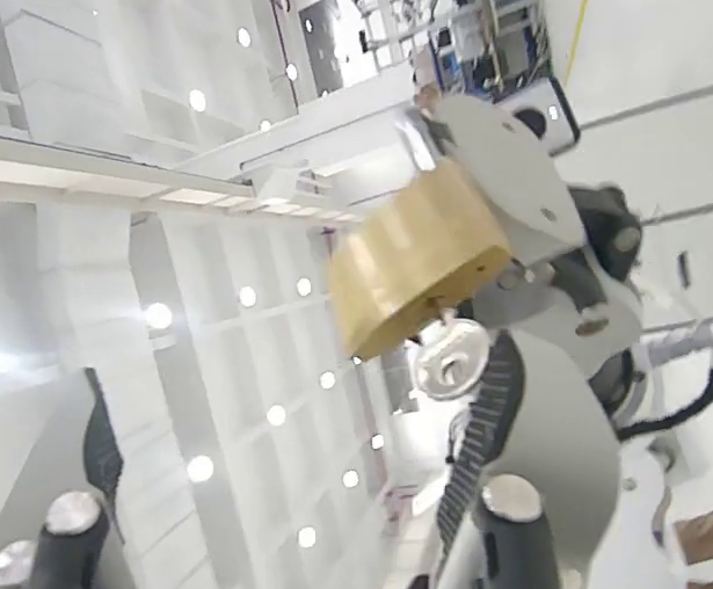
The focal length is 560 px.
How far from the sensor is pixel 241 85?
6240 mm

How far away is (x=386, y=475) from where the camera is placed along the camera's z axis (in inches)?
285.87

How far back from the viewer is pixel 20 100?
11.981 ft

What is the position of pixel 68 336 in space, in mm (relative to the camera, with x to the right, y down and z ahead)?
(-1977, 264, 3644)

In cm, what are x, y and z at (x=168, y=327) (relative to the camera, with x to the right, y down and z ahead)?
(-158.3, 25.7, 468.7)

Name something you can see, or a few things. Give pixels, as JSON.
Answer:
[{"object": "brass lock", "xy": [416, 275]}]

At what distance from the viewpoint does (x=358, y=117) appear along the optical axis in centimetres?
537.9

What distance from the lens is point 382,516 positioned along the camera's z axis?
6785 millimetres

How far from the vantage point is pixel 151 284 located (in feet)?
15.555

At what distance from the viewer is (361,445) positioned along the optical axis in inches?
276.10

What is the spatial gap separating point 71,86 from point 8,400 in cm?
239.2

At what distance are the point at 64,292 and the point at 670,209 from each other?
3472 mm

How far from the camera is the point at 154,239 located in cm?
474.8
